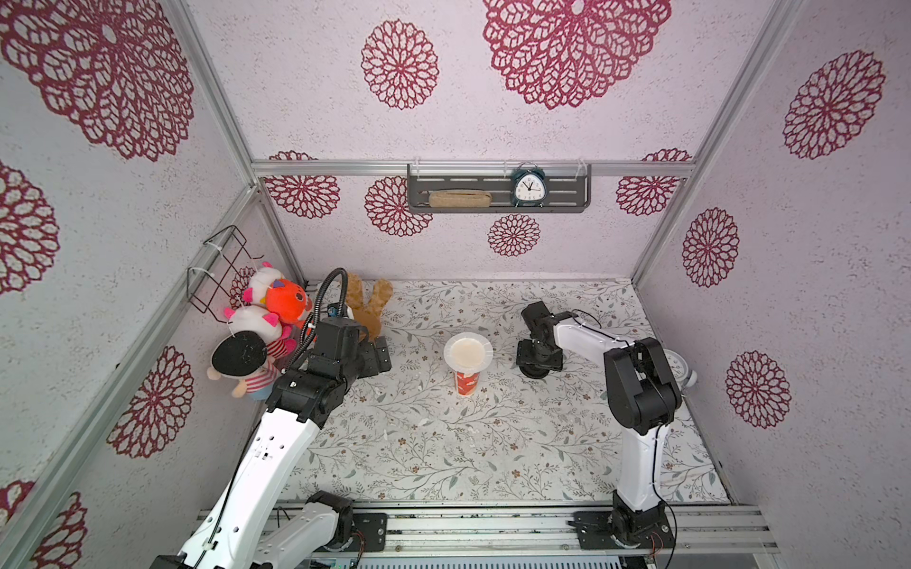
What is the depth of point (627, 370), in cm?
55.3
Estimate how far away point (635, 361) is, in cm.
59.6
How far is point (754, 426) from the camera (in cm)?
80.4
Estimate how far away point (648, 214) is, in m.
1.090
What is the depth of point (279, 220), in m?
1.073
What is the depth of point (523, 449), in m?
0.875
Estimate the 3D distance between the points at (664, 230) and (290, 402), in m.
1.133
